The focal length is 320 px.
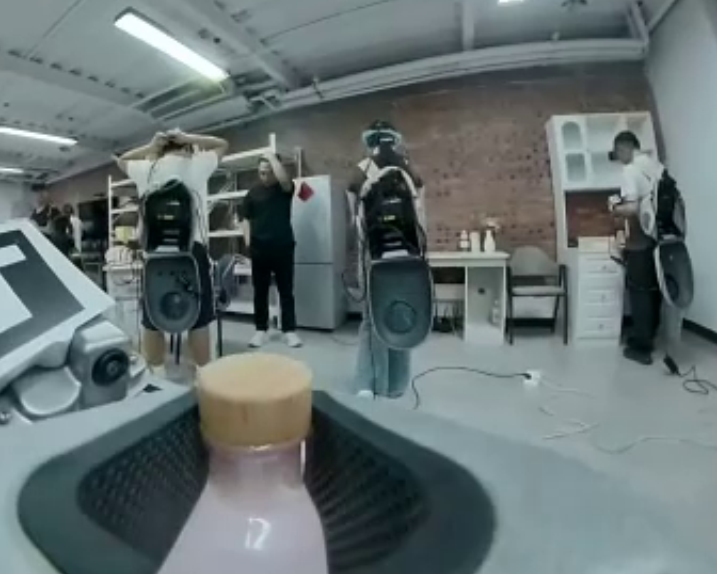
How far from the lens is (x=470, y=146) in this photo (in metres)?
3.10

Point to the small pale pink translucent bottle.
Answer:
(240,549)

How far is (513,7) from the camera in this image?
2.25 metres

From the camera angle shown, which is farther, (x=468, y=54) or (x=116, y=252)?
(x=116, y=252)

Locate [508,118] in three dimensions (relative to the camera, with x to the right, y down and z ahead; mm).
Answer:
(1562, -1573, 2947)

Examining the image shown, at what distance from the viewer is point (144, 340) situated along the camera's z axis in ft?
5.31

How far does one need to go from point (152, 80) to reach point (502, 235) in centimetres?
416.3

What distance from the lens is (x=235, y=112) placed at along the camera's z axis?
3447mm

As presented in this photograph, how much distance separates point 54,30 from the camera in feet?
4.55

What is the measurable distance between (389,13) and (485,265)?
91.35 inches

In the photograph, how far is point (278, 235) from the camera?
101.76 inches

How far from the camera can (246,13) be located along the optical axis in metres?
2.00

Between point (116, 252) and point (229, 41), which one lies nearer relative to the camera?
point (229, 41)

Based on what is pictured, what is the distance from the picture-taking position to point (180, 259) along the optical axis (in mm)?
1559

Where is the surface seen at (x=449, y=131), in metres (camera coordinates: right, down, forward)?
(0.982, -1.529, 3.119)

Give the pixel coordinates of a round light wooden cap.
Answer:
(252,397)

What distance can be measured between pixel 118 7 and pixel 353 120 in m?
2.58

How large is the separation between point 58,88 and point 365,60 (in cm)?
369.3

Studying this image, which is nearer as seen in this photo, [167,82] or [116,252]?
[167,82]
